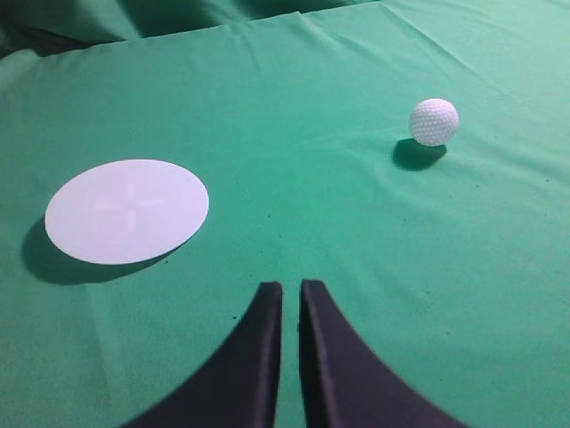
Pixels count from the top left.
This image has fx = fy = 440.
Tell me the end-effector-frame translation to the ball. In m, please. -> Right by 0.116 meters, then up by 0.003 meters, then forward by 0.254 meters
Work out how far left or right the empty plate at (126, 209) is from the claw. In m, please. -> Left by 0.126 meters
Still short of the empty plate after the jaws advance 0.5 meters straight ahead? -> No
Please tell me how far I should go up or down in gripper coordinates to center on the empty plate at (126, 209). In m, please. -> Down by 0.058 meters
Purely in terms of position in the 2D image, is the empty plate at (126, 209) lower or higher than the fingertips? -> Higher
